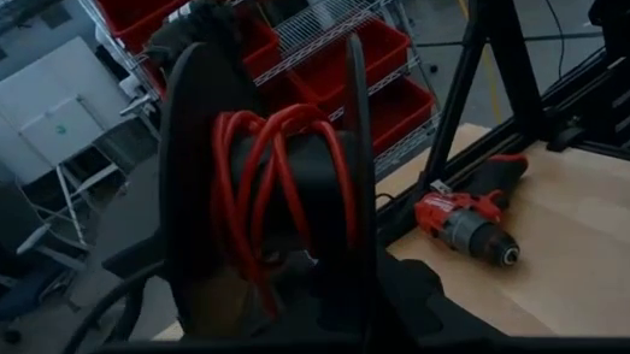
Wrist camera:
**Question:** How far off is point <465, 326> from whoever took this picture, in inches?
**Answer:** I'd estimate 2.3 inches.

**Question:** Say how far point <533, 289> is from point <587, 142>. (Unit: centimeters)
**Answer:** Close to 27.5 centimeters.

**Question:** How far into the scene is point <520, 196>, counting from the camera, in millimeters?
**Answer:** Depth: 531 millimeters.

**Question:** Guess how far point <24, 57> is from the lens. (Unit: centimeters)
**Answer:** Looks like 430.8 centimeters.

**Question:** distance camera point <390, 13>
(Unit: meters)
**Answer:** Looks like 2.013 meters.

